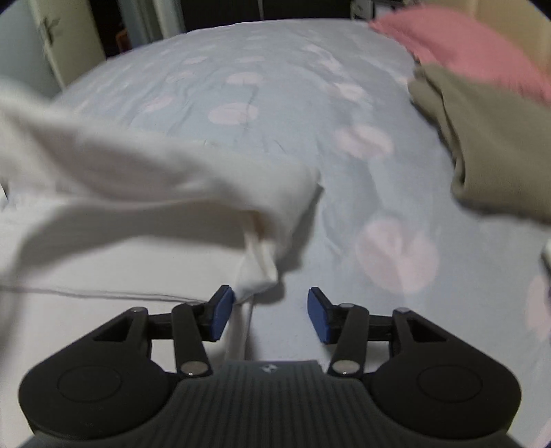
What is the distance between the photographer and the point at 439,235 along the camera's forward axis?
0.166 meters

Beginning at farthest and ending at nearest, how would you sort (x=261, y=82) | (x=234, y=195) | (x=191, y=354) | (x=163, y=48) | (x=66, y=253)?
(x=163, y=48) > (x=261, y=82) > (x=66, y=253) > (x=234, y=195) > (x=191, y=354)

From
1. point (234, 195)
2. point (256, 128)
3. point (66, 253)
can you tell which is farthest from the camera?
point (256, 128)

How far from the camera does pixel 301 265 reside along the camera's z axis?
16.3 cm

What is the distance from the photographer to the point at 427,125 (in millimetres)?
259

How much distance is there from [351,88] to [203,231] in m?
0.311

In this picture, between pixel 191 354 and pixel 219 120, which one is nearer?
pixel 191 354

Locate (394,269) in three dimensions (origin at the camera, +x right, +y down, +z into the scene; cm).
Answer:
(8.2, 2.6, 15.5)

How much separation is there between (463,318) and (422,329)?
9.5 centimetres

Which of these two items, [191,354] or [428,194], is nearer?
[191,354]

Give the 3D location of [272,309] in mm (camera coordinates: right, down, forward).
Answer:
(0, 47, 148)

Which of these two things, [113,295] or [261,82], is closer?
[113,295]

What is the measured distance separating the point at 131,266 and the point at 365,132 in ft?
0.844

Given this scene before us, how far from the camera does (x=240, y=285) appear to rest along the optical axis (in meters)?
0.145

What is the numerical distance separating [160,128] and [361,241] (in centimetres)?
28.9

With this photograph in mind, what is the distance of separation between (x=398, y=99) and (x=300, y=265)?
0.988 feet

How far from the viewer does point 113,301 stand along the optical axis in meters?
0.150

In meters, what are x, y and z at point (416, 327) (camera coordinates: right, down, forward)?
(0.050, 0.034, 0.075)

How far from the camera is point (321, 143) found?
241 mm

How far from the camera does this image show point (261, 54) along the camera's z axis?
1.552ft

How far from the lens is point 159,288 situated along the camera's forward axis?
151 mm

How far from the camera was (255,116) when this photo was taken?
286mm

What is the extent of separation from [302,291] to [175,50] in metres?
0.917
